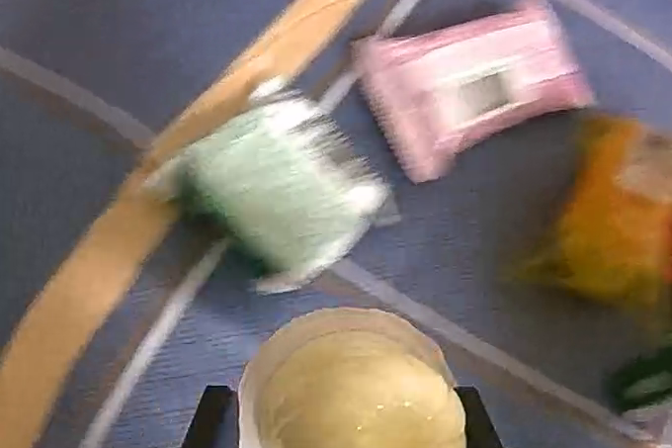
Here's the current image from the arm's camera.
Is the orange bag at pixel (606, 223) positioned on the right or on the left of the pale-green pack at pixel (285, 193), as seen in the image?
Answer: Right.
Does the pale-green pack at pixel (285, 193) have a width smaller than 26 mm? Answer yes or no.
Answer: No.
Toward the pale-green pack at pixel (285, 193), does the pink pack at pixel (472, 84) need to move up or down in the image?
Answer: Down.
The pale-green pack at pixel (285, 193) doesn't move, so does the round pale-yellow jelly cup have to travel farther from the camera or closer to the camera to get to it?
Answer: Farther.
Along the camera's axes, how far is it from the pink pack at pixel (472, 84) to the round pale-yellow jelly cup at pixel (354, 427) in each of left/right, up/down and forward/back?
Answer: 51 mm left, 89 mm down, 140 mm back.
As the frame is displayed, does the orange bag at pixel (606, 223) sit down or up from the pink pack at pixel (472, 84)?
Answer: Down.
